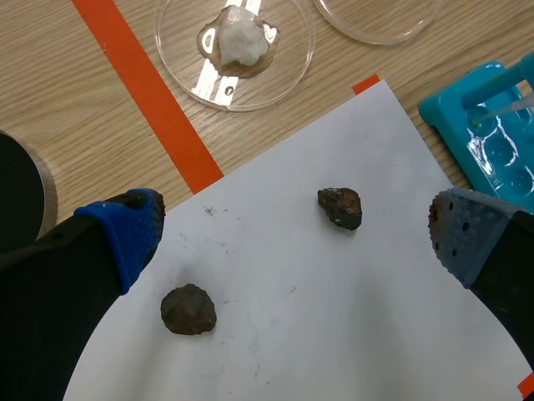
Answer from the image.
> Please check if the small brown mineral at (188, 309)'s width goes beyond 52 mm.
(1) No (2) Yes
1
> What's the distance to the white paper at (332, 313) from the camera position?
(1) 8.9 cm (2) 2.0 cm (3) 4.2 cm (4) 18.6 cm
4
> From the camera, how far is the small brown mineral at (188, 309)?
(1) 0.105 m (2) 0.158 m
2
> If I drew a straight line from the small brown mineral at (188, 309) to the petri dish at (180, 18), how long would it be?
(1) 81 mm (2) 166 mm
2
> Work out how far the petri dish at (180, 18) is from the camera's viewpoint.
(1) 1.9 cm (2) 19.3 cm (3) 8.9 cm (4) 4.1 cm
2
